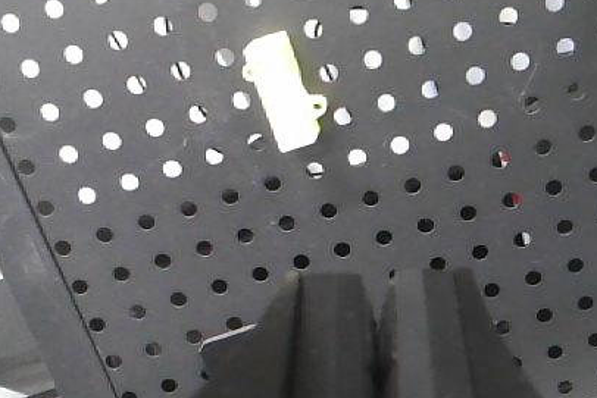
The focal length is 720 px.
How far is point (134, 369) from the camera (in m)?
0.27
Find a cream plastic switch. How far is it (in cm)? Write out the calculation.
Location: (294, 109)
Edge pixels: (260, 36), (311, 142)
Apparent span = sqrt((311 - 260)^2 + (142 - 36)^2) = 118 px
Physical span: about 3.8 cm
Depth = focal length * physical span / apparent span = 720 * 3.8 / 118 = 23.2 cm
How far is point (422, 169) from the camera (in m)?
0.25
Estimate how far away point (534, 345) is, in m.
0.27
